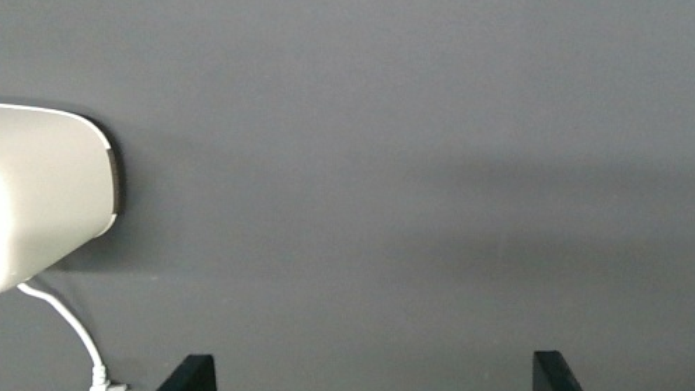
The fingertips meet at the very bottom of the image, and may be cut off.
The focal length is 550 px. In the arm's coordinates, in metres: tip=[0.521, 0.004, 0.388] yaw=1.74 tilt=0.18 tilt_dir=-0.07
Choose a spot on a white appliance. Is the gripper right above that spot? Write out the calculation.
White appliance: at (28, 198)
Spot straight below the gripper: (416, 141)
Offset right in the image: about -0.303 m
Offset up in the image: about -0.014 m
Image right, in the arm's axes = (cos(yaw), sin(yaw)) = (cos(1.74), sin(1.74)) = (-0.168, 0.986)
Image up, in the arm's axes = (-sin(yaw), cos(yaw)) = (-0.986, -0.168)
Move = offset right * image right + offset up * image up = -0.303 * (-0.168, 0.986) + (-0.014) * (-0.986, -0.168) = (0.065, -0.296) m
Target = tip + move = (0.521, 0.004) + (0.065, -0.296) = (0.586, -0.292) m
Length of the move = sqrt(0.065^2 + (-0.296)^2) = 0.303 m
Lined up (within 0.02 m)? 0.303 >= 0.02, so no
